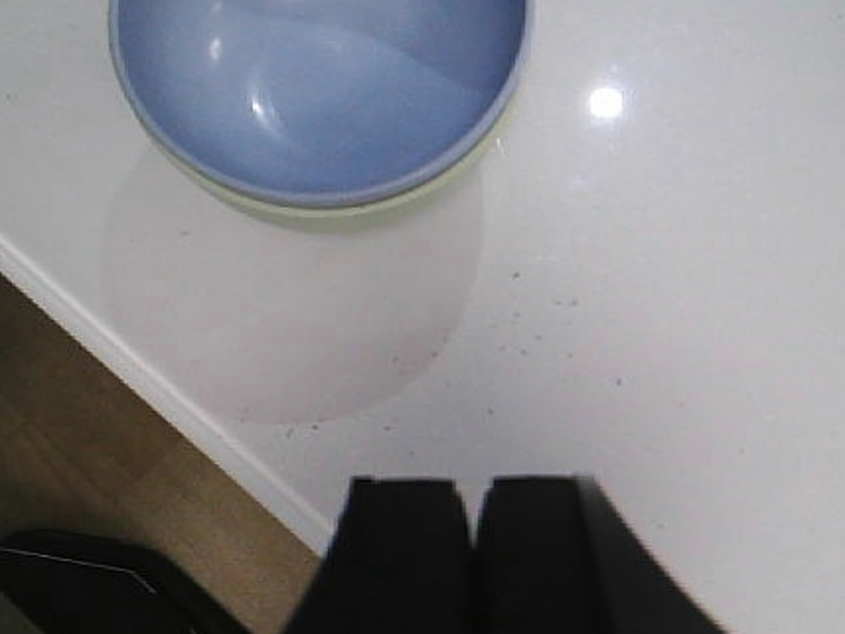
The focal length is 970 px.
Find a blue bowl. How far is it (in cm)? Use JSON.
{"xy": [324, 0], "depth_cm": 36.7}
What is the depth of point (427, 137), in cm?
35.0
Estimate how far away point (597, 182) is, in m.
0.370
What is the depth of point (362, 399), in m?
0.339
